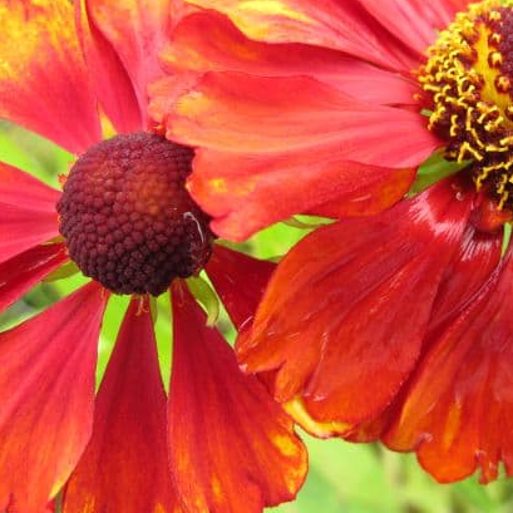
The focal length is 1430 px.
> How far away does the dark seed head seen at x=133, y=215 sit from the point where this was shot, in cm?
~11.1 centimeters
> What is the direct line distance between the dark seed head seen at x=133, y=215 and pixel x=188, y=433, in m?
~0.017 meters
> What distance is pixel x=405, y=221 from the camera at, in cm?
~11.5 centimeters
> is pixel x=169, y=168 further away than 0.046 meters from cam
yes
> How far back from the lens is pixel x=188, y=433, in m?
~0.110 meters
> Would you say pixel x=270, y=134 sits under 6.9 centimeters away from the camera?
no
